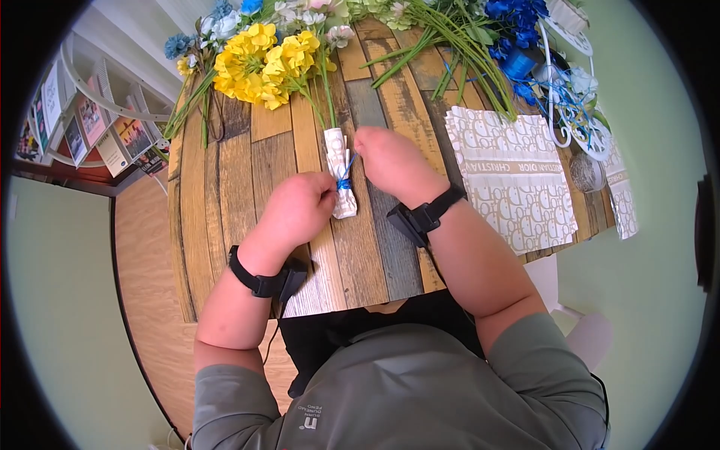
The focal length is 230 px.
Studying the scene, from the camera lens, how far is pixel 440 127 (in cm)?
37.1

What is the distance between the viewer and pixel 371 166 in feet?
0.980

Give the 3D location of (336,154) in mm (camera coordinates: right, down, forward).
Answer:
(-37, -120, 340)

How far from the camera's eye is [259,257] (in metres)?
0.273

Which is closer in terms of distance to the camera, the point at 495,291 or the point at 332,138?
the point at 495,291

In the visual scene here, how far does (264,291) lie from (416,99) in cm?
41.6

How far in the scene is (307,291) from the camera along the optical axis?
365 mm

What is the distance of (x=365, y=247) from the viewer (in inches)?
14.37

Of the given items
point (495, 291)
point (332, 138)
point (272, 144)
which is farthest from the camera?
point (272, 144)

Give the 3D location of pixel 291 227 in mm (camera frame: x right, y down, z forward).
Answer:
(-84, -7, 274)

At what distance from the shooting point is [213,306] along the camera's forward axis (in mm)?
275

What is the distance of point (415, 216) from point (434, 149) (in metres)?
0.154

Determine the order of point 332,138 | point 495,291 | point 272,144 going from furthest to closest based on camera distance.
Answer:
point 272,144
point 332,138
point 495,291

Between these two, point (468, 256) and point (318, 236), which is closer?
point (468, 256)

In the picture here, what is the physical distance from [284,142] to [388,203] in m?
0.217

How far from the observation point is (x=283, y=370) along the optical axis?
105.6 cm

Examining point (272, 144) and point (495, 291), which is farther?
point (272, 144)

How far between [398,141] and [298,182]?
14.3 centimetres

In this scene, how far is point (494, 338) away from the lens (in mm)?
257

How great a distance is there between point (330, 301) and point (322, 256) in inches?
2.91

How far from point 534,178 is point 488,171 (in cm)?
11.4

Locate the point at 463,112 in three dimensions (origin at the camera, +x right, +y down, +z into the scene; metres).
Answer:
(0.191, -0.224, 0.357)

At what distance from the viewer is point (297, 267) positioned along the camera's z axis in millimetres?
329
